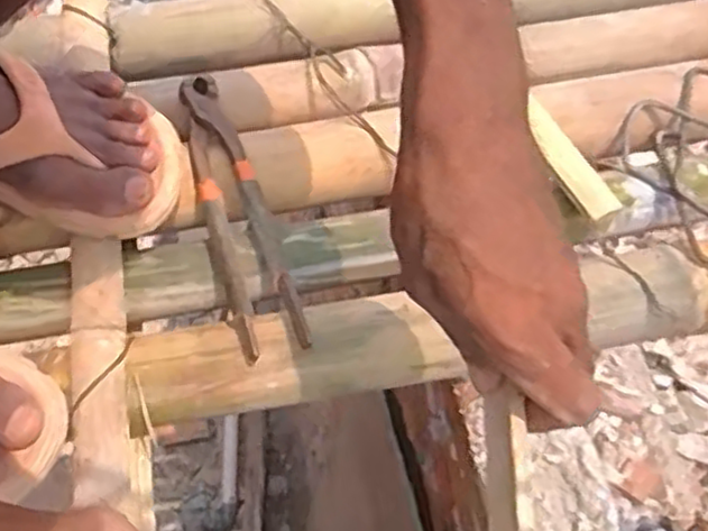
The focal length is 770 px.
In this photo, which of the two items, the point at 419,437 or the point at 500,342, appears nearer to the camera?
the point at 500,342

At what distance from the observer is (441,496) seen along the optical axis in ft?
2.318

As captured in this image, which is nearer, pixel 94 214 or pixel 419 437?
pixel 94 214

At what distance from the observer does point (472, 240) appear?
1.015ft

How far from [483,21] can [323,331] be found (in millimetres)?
271

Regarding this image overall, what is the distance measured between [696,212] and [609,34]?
6.66 inches

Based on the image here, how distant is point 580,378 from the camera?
1.057 ft

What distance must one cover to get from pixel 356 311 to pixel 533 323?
0.730ft

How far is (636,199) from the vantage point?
57.2 centimetres

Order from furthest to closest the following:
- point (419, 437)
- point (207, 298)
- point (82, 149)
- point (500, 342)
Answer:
point (419, 437) → point (207, 298) → point (82, 149) → point (500, 342)

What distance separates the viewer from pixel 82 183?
1.587ft

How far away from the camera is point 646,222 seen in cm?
58.5

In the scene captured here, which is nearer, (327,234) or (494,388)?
(494,388)

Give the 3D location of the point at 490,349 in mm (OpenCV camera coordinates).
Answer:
(53, 33, 318)

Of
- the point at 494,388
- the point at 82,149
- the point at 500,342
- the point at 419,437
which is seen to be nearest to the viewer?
the point at 500,342

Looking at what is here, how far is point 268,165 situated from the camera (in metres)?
0.578

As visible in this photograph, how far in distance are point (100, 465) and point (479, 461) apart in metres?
0.251

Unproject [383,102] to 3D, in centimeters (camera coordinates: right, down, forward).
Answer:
(2.2, -12.8, 60.8)

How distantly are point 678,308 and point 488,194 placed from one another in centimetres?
27.1

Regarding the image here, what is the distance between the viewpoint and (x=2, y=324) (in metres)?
0.509

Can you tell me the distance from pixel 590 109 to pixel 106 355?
386mm

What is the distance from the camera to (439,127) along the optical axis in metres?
0.300

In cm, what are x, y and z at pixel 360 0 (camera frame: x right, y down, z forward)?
(0.5, -21.6, 62.3)
